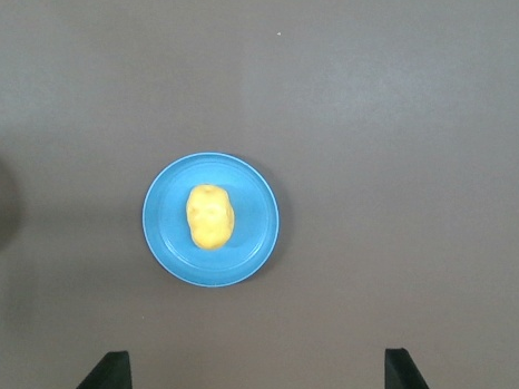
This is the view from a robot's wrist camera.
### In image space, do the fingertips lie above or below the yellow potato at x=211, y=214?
below

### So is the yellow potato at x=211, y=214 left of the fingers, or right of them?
left

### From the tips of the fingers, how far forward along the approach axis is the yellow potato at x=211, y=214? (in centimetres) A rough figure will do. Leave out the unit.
42

